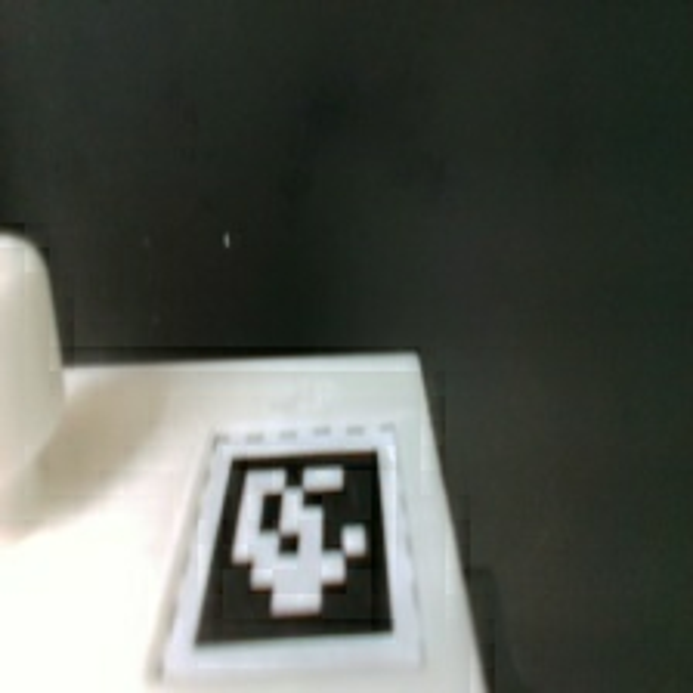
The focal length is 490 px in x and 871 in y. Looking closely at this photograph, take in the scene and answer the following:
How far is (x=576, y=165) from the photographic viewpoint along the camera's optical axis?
126 millimetres

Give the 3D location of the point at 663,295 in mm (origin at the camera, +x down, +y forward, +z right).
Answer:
(-7, 135, 86)

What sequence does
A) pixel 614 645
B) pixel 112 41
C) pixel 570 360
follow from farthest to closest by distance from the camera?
pixel 614 645 > pixel 570 360 > pixel 112 41

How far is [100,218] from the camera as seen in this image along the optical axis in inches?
4.91

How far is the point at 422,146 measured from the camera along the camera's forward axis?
123 millimetres

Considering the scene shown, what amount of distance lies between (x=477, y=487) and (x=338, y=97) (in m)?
0.08

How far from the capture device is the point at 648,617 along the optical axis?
0.16 meters

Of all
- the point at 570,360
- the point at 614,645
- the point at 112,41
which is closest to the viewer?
the point at 112,41

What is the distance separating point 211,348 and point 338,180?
0.142 feet

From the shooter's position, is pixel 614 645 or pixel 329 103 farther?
pixel 614 645

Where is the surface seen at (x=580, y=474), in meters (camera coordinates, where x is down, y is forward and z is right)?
(0.022, 0.146, 0.068)

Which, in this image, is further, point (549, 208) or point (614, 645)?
point (614, 645)

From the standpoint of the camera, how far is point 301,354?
0.443 ft

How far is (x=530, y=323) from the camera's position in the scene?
135mm

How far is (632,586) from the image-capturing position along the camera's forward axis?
15.6 centimetres

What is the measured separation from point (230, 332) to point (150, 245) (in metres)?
0.02

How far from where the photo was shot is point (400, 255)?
0.13 meters

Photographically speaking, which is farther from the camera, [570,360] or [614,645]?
[614,645]

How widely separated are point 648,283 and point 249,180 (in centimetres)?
10.8

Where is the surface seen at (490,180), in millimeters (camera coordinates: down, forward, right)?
(-23, 126, 36)

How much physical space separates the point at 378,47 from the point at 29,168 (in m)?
0.09

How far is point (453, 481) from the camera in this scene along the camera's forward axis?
145 mm

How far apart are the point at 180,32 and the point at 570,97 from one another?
0.10 meters
